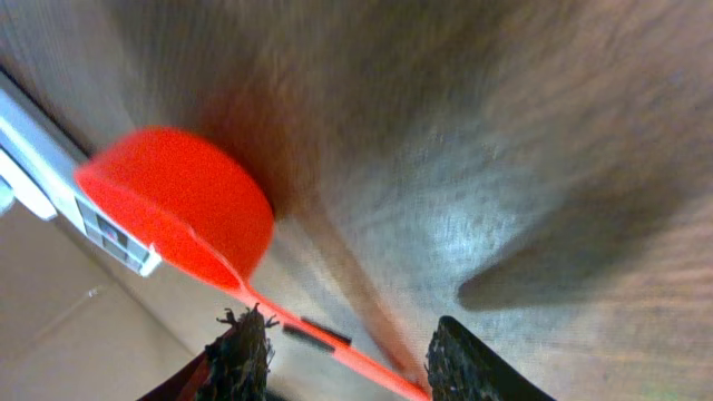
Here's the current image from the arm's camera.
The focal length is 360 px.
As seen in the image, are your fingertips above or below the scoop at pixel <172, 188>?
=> Below.
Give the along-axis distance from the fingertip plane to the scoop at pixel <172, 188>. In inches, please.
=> 0.7 inches.
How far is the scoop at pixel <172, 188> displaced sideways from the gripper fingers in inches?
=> 1.9 inches to the left.
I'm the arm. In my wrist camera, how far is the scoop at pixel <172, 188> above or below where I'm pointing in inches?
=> 1.3 inches up.
